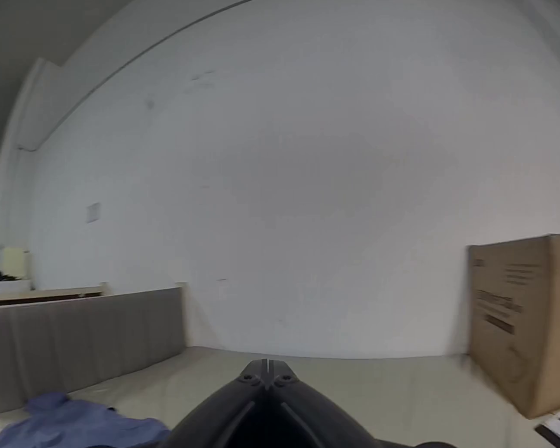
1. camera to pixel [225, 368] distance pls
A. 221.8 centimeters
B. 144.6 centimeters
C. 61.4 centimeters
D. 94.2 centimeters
D
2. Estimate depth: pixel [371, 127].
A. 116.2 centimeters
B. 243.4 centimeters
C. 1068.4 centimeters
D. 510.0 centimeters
A
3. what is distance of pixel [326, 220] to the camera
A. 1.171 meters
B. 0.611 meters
A
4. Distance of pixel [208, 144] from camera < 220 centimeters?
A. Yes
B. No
A
